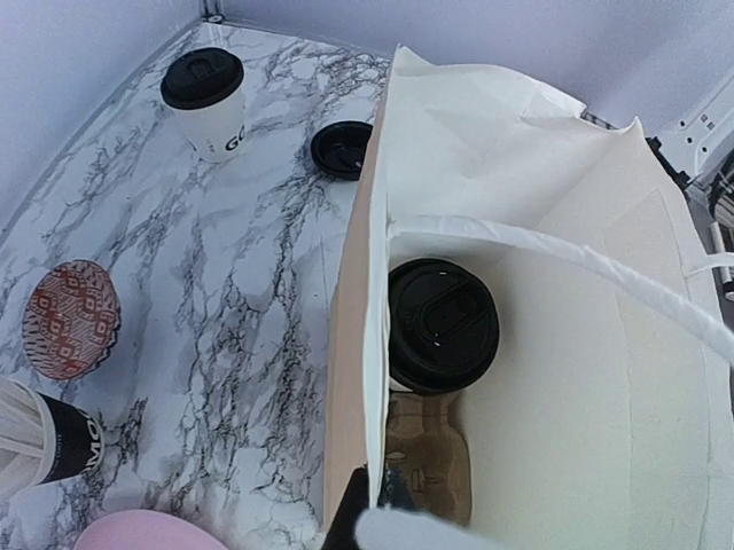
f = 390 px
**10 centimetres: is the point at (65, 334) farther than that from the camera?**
Yes.

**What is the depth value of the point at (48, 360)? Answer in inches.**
Roughly 10.9 inches.

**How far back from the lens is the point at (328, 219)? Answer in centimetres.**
Roughly 40.4 centimetres.

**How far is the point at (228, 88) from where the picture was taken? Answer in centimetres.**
Roughly 32.9 centimetres.

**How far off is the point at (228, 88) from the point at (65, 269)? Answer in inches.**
Roughly 9.5 inches.

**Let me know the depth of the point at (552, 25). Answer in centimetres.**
Roughly 44.1 centimetres.

